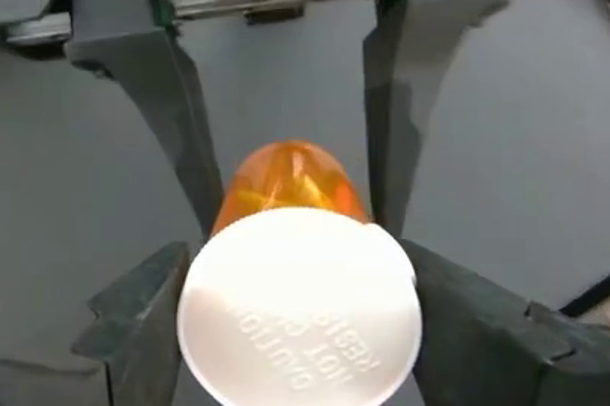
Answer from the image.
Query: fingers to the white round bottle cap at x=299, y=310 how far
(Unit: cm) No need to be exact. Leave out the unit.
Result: 3
